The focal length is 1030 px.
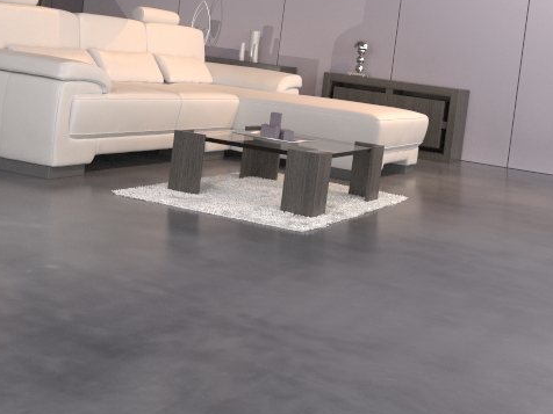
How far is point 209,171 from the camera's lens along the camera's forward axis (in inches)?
218

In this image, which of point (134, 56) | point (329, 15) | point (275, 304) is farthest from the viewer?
point (329, 15)

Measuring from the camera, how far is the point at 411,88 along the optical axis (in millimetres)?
7734

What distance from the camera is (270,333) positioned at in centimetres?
260

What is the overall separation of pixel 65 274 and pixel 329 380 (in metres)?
0.96

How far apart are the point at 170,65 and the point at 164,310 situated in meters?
3.86

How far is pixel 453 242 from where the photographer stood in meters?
4.26

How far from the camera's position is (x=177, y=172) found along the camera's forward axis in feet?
15.1

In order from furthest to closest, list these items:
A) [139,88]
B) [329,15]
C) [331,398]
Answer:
[329,15], [139,88], [331,398]

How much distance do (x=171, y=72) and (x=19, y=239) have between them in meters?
3.19

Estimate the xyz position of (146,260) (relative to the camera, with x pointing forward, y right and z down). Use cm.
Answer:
(322, -40, 16)

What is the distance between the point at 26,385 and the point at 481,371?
3.57ft

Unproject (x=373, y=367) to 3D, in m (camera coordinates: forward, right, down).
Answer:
(2.44, 0.22, 0.36)

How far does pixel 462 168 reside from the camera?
7.43 m

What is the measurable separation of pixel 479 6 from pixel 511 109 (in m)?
0.84

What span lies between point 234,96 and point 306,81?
2.54 m

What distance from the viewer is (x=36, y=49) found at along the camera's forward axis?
5.13m

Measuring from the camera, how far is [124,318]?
2.56 meters

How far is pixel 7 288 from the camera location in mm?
2692

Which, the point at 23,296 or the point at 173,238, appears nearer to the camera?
the point at 23,296

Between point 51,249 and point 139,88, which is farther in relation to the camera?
point 139,88

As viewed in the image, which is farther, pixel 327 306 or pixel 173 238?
pixel 173 238

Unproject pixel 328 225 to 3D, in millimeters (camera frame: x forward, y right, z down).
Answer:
(4260, 211, 73)
